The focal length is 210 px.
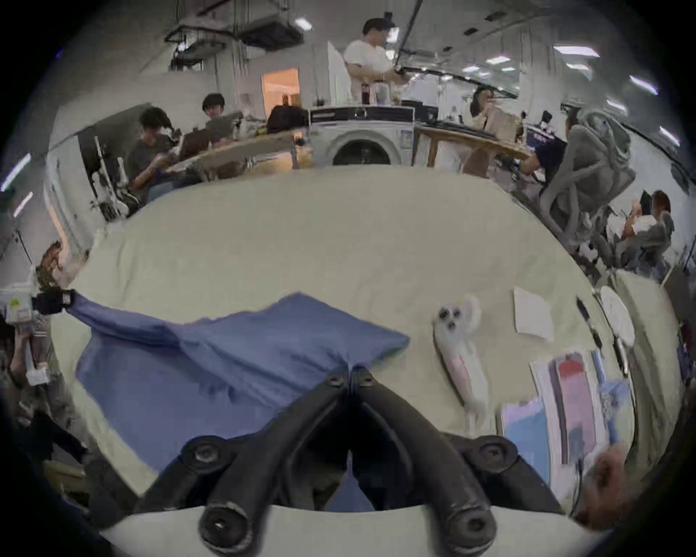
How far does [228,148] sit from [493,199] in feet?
4.197

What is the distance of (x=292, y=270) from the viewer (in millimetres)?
336

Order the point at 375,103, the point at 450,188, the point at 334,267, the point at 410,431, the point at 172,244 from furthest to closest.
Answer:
the point at 375,103 > the point at 450,188 > the point at 172,244 > the point at 334,267 > the point at 410,431

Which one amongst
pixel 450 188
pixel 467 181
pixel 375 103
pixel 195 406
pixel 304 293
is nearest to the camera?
pixel 195 406

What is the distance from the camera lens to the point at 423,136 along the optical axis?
95.8 cm

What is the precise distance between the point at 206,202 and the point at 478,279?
909 millimetres

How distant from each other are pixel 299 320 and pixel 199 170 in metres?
1.641

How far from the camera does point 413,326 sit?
252mm

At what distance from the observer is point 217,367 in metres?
0.189

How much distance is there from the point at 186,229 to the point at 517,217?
1.024 m

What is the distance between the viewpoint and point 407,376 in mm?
206

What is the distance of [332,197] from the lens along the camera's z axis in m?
0.556

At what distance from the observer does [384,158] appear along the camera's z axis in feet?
3.559

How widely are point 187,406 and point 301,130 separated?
1.221m

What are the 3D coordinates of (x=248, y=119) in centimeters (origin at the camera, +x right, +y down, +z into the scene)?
(-60.6, -96.3, 90.9)

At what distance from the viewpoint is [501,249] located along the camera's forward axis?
1.184ft

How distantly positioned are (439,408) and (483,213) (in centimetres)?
53.0

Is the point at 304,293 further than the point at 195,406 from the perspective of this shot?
Yes

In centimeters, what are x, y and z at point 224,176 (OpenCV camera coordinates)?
(-109.1, -90.4, 146.7)

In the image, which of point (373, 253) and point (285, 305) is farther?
point (373, 253)

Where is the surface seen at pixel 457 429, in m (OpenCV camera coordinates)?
(0.114, 0.156, 0.157)

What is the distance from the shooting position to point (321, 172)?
2.567 ft
